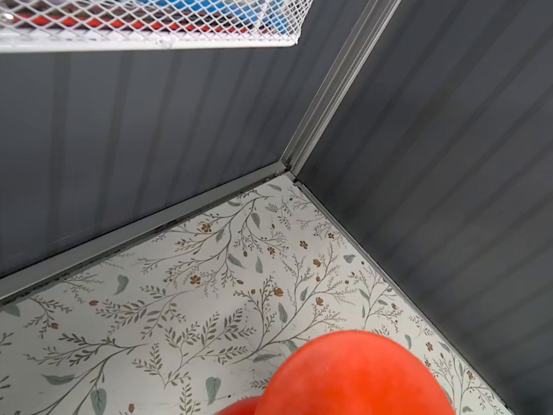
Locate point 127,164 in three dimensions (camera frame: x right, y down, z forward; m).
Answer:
(-0.175, -0.045, 0.477)

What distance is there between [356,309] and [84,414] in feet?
1.34

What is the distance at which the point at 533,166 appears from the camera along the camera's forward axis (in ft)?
1.80

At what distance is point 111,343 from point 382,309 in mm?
436

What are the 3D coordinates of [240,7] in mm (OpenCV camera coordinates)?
(-20, -116, 249)

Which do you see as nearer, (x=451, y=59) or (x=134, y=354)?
(x=134, y=354)

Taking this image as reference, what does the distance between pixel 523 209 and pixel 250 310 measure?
0.47m

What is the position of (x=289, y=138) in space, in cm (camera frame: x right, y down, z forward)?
(3.2, -13.1, 79.0)

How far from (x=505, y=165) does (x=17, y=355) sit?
2.266ft

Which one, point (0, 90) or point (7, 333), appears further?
point (7, 333)

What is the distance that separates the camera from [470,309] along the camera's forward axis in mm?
683

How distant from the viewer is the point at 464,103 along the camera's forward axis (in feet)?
1.94

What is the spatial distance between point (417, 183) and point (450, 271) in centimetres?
17.9

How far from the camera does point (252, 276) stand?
1.877 feet

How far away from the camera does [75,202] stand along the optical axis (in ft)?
1.50

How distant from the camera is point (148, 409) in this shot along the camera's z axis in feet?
1.33

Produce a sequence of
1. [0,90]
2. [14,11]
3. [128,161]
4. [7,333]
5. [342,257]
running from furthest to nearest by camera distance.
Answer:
[342,257]
[128,161]
[7,333]
[0,90]
[14,11]

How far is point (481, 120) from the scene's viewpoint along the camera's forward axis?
1.907ft

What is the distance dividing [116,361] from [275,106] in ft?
1.39

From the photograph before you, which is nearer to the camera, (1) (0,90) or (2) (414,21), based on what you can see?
(1) (0,90)

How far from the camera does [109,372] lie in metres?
0.41

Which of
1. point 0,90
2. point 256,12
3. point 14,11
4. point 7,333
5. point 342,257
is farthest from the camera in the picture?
point 342,257

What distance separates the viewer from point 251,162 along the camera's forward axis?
0.74 metres
